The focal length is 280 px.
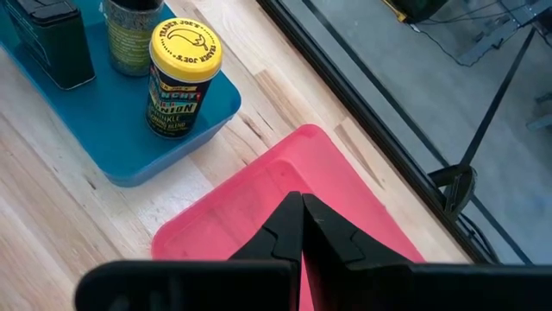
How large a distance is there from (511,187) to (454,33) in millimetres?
1511

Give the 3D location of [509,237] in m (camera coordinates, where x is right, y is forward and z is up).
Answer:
(1.561, 1.873, -0.536)

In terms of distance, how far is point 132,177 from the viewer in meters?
0.207

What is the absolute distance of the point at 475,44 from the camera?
2434 millimetres

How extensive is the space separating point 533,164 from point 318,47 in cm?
292.5

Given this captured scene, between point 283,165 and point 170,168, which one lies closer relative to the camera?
point 170,168

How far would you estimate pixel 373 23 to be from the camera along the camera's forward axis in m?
2.165

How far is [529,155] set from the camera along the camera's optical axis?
2.419 meters

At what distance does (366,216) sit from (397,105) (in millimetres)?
1810

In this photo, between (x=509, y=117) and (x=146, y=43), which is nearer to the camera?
(x=146, y=43)

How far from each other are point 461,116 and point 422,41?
711 millimetres

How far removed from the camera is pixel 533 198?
86.02 inches

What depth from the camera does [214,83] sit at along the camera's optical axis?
258mm

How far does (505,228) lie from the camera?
189.2cm

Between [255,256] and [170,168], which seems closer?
[255,256]

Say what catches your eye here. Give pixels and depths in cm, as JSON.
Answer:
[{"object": "yellow-lidded jar", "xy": [179, 78], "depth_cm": 19.2}, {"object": "dark container", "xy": [52, 34], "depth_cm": 19.9}]

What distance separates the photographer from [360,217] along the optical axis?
30.0 centimetres

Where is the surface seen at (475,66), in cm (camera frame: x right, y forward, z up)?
(186.0, 261.0, 84.5)
